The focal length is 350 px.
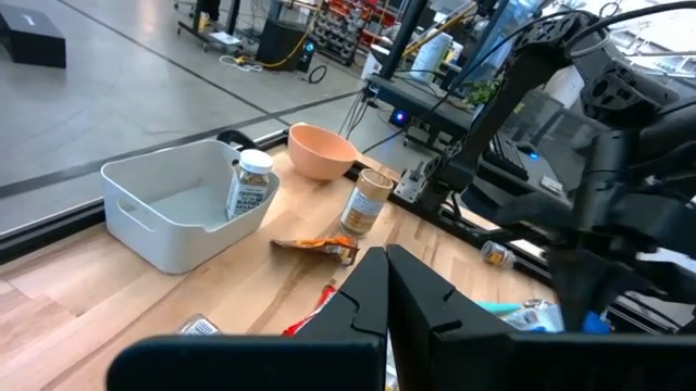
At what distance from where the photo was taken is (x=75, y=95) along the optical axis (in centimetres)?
233.9

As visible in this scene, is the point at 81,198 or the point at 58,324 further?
the point at 81,198

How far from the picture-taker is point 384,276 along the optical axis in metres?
0.083

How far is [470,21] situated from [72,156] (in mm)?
2012

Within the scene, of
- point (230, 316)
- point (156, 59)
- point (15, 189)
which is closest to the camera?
point (230, 316)

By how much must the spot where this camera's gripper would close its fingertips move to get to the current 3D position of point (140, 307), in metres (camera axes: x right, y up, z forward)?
(-0.227, -0.093, 0.250)

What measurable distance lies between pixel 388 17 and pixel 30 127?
435.0 centimetres

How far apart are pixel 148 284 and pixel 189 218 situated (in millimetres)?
124

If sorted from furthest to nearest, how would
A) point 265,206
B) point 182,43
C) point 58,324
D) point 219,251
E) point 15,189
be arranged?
1. point 182,43
2. point 15,189
3. point 265,206
4. point 219,251
5. point 58,324

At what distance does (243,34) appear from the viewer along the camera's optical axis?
465.8 centimetres

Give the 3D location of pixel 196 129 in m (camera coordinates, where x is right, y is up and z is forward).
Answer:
(-1.131, 0.506, 2.561)

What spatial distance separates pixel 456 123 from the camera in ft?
3.683

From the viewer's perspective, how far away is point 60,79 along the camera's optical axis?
2424 millimetres

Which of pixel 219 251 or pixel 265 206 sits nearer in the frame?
pixel 219 251

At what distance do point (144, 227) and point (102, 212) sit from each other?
0.306 feet

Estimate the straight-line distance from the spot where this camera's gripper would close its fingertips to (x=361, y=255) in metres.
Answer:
0.479

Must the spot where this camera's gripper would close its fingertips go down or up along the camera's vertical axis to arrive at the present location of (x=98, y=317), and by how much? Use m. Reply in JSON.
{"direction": "down", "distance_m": 0.095}

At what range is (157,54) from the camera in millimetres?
3530

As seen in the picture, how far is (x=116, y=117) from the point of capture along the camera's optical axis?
2.289 metres

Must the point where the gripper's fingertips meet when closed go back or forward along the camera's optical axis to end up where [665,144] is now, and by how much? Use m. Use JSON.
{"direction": "forward", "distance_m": 0.189}

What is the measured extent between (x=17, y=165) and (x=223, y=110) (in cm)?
157.3

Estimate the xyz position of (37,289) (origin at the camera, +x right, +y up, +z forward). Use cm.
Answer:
(-30.2, -8.7, 33.6)

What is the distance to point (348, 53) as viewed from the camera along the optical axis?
5217 mm

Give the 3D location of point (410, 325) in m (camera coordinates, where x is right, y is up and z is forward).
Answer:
(0.012, -0.026, 0.074)

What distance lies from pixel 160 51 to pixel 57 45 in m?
1.200

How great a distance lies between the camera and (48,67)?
8.194 feet

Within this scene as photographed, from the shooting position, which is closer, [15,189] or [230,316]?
[230,316]
